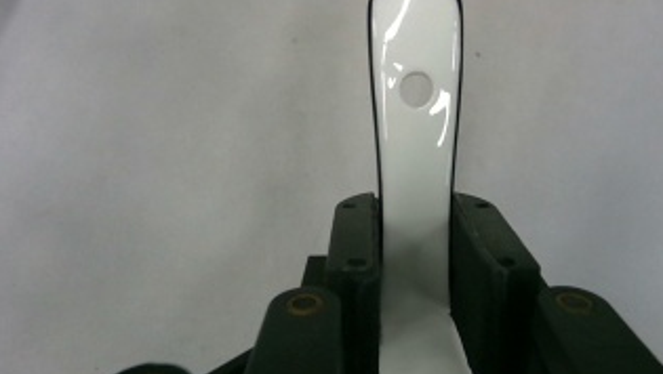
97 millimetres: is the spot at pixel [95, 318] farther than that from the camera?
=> Yes
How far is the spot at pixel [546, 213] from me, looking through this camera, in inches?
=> The depth is 5.1 inches.
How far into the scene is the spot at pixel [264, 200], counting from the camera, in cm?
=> The spot at pixel [264, 200] sits about 13.3 centimetres away.
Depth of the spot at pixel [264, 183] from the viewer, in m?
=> Estimated at 0.134 metres.
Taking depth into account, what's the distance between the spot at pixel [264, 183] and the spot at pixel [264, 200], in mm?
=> 5 millimetres
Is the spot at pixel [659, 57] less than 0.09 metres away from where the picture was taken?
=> No
